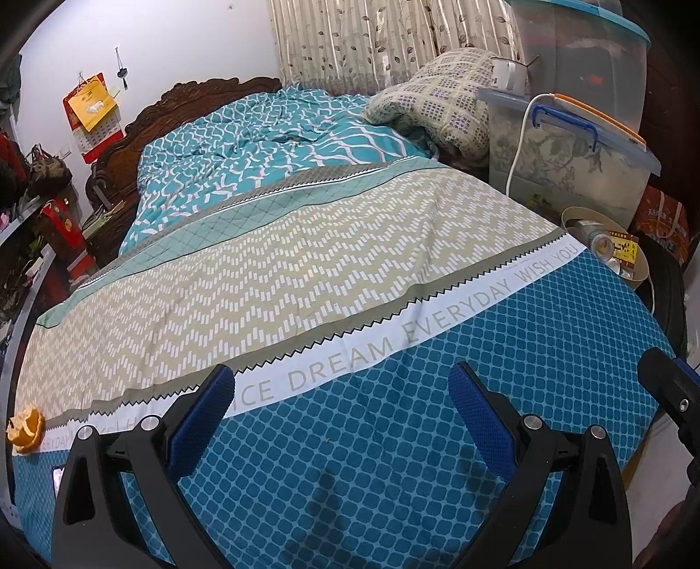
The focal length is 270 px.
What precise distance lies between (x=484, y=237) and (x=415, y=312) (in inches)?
6.92

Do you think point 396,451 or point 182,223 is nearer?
point 396,451

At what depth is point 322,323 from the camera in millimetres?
269

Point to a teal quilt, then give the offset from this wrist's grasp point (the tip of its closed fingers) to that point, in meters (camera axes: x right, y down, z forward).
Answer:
(263,140), offset (-0.370, -0.744, 0.928)

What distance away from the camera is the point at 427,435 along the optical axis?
0.575 feet

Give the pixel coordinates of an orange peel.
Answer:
[26, 428]

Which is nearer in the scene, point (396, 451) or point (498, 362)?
point (396, 451)

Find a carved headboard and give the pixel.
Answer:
[131,127]

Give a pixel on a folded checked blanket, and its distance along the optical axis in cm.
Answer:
[442, 101], 53.6 cm

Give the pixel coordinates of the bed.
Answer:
(306, 263)

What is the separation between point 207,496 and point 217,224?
459mm

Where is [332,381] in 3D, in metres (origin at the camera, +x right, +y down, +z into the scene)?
(-0.009, 0.074, 0.220)

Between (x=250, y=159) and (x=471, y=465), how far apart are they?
3.387 ft

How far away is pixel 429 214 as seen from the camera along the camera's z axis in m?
0.38

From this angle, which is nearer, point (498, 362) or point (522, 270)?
point (498, 362)

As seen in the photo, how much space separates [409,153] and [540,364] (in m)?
0.67

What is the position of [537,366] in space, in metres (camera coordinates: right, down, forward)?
(0.177, 0.066, 0.192)

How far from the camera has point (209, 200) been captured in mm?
654

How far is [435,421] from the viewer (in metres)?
0.18

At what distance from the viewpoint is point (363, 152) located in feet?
2.10

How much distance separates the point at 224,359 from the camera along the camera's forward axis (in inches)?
9.97

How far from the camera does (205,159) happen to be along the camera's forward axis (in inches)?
43.19
